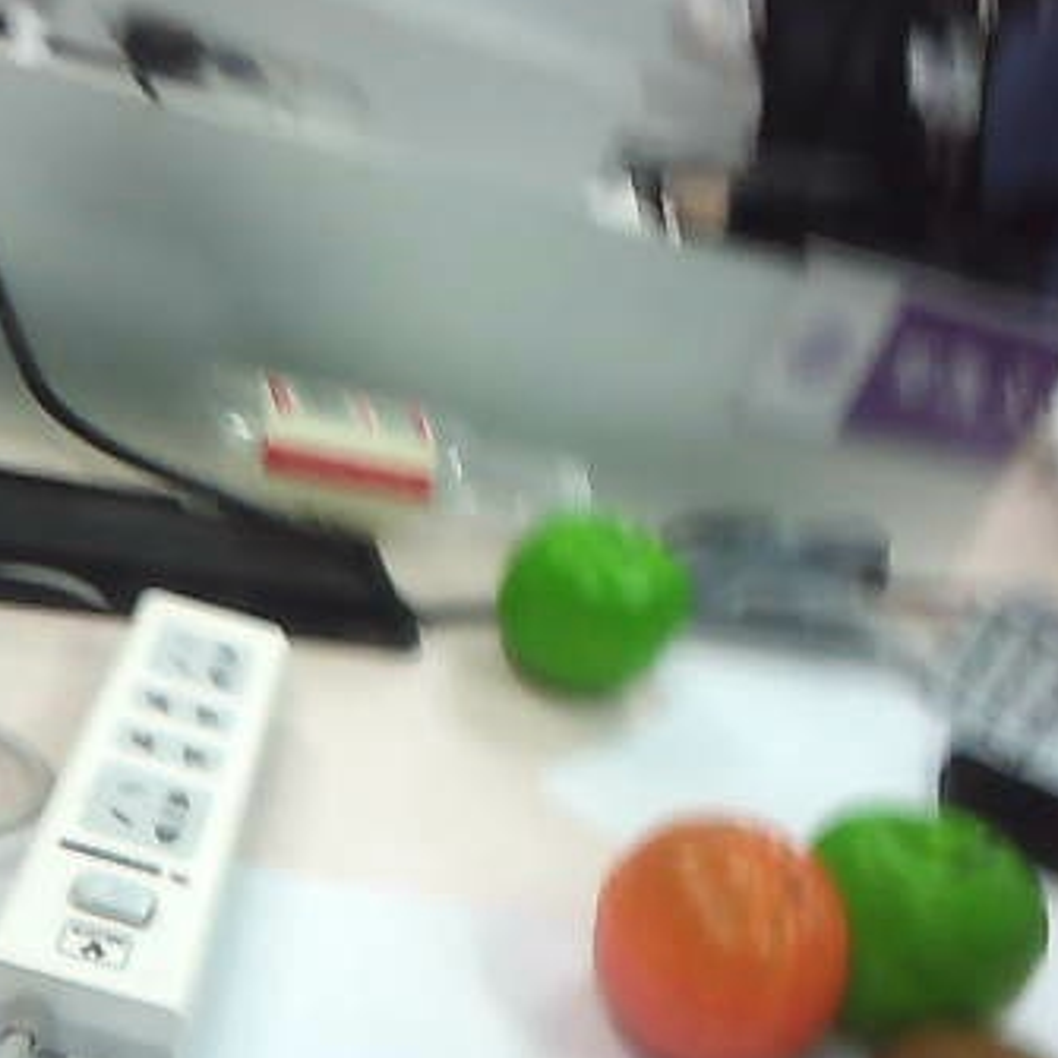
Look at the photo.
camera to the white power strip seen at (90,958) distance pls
The camera is 36cm from the white power strip seen at (90,958).
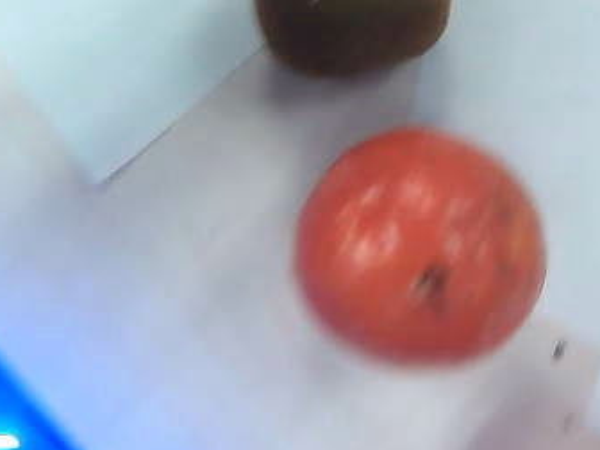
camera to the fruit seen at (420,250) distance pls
The camera is 23cm from the fruit seen at (420,250).
